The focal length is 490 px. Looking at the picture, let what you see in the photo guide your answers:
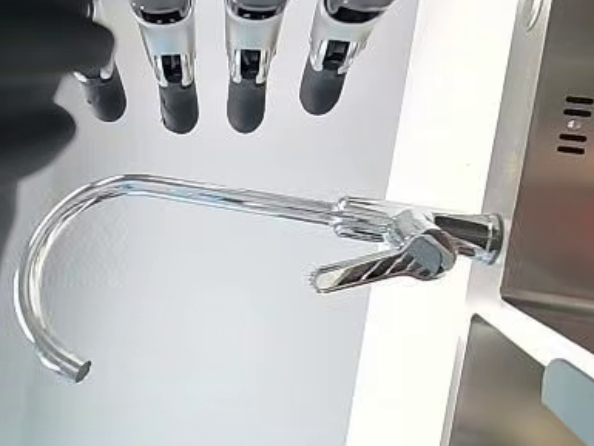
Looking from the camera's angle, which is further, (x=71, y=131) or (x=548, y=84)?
(x=548, y=84)

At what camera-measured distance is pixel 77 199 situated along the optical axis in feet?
1.538

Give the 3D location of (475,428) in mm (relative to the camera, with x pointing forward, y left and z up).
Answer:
(492, -157, -185)

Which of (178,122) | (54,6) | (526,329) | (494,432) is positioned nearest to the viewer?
(54,6)

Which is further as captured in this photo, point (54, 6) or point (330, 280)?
point (330, 280)

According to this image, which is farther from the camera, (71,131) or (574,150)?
(574,150)

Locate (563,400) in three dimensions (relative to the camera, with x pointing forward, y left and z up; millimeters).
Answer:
(325, -152, -103)

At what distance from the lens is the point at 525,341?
0.396 m

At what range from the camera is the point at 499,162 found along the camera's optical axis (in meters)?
0.480

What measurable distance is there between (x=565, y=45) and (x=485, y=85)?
178mm

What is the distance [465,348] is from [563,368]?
6.56 inches

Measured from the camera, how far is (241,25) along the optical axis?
0.130 metres

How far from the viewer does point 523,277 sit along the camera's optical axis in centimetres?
44.2

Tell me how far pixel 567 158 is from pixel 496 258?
3.82 inches

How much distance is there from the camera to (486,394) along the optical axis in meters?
0.489

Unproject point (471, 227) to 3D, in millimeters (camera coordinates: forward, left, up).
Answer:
(460, -148, -3)

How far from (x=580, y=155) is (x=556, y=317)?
0.423 ft

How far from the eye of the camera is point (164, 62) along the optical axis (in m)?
0.149

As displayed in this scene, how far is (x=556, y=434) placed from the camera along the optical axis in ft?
1.569

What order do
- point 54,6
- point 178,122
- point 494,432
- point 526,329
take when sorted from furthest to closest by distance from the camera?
point 494,432 → point 526,329 → point 178,122 → point 54,6

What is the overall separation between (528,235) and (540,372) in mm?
129

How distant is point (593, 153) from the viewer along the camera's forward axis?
1.401 feet

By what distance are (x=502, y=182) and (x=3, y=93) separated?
1.533ft
